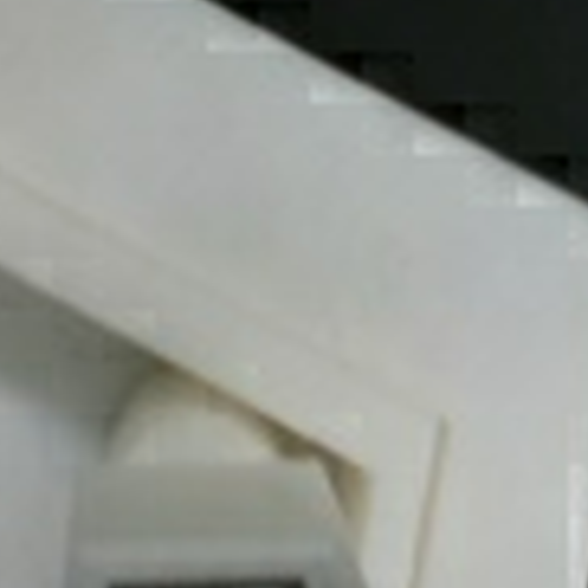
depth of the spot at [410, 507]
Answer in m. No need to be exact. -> Roughly 0.13m from the viewpoint.
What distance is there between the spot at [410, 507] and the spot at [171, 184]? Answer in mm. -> I'd say 38mm.
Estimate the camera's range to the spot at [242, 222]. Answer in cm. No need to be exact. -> About 13cm.
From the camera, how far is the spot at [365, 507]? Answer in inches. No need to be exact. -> Its depth is about 5in.
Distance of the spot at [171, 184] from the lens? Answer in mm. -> The camera is 128mm from the spot at [171, 184].
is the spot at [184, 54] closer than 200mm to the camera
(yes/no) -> yes
